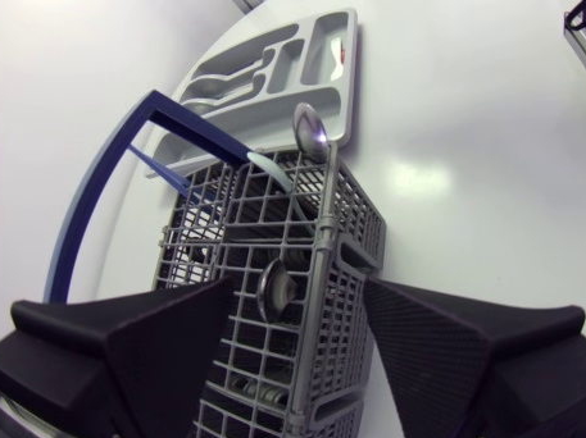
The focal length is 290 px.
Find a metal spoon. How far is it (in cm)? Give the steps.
Location: (308, 128)
Endpoints: (299, 103), (319, 162)
Apparent size = √((319 - 299)² + (162 - 103)²) = 62 px
Real size ≈ 3.6 cm
Depth = focal length · real size / apparent size = 290 · 3.6 / 62 = 16.8 cm
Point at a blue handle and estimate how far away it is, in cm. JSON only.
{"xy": [158, 109], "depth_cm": 13.7}
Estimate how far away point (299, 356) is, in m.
0.124
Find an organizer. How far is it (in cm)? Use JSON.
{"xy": [280, 404], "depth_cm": 12.2}
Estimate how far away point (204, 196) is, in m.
0.211
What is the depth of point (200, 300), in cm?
8.1
